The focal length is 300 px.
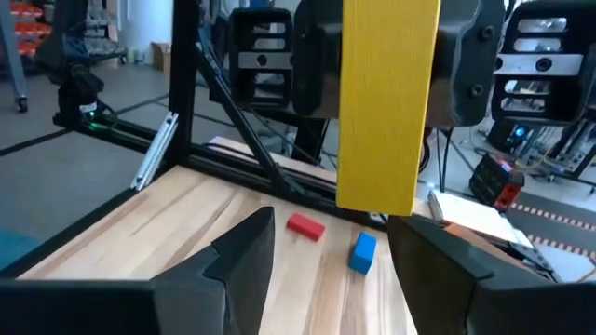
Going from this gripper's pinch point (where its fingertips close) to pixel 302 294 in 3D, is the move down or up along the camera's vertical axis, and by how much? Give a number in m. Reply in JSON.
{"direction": "down", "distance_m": 0.148}

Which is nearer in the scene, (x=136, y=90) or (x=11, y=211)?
(x=11, y=211)

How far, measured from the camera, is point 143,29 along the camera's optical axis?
12.793 ft

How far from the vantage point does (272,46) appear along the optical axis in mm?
176

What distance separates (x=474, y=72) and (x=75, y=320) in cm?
15.6

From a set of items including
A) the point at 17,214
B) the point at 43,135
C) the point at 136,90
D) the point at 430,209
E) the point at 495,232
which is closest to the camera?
the point at 495,232

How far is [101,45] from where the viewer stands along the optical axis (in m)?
3.756

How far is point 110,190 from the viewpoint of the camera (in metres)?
1.709

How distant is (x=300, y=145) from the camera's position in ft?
3.099

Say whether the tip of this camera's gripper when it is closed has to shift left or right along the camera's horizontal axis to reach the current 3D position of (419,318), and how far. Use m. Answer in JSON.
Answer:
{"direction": "right", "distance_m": 0.023}

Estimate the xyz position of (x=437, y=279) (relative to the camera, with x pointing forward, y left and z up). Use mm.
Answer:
(75, -33, -27)

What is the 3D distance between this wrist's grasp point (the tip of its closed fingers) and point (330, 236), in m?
0.427

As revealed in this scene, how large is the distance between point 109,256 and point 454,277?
429 mm

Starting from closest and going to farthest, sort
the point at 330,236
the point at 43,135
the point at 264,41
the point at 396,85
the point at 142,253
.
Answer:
the point at 396,85 → the point at 264,41 → the point at 142,253 → the point at 330,236 → the point at 43,135

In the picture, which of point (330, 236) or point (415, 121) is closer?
point (415, 121)

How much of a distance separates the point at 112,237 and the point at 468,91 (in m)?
0.451

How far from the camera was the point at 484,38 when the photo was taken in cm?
13.0

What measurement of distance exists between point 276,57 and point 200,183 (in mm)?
449

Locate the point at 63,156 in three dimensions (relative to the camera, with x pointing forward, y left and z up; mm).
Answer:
(1883, 1508, 83)

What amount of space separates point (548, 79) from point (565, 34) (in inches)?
0.83

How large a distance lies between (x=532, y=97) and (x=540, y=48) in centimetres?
2.3

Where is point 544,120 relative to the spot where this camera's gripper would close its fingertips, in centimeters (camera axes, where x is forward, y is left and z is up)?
(3.9, -10.9, 4.3)

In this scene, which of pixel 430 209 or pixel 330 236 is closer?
pixel 330 236

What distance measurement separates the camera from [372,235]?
0.509 metres

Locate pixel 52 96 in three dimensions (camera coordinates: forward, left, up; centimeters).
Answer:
(264.6, 221.9, 65.4)

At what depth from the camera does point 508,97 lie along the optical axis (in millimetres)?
154

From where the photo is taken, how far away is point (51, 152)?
189.2 cm
